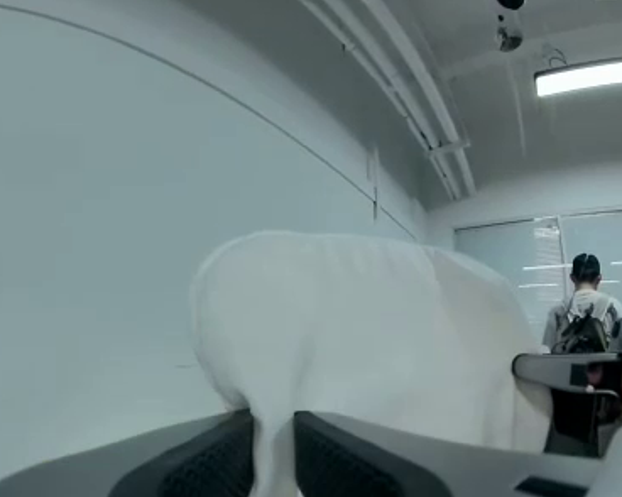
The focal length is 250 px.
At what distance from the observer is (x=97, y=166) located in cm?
60.8

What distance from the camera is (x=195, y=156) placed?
881mm

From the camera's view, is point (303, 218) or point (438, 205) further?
point (438, 205)

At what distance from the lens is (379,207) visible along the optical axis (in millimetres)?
2011

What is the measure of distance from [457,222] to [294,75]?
2.340 m

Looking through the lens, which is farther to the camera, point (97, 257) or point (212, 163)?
point (212, 163)

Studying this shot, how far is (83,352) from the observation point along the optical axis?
49.7cm

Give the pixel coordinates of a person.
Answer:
(583, 308)

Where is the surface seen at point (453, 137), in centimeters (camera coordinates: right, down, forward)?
(118.8, -92.6, 198.1)

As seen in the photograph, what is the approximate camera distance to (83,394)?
1.528 ft

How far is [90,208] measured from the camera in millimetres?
580

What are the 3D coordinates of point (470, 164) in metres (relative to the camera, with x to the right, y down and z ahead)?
(1.942, -1.039, 2.905)

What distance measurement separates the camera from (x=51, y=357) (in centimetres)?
42.7

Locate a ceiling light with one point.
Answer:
(607, 73)

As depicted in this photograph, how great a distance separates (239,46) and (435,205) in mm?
2701

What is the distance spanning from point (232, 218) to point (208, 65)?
0.741 meters

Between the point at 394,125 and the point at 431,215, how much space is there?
44.19 inches

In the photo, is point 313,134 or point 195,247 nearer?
point 195,247

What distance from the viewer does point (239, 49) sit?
1.154 meters
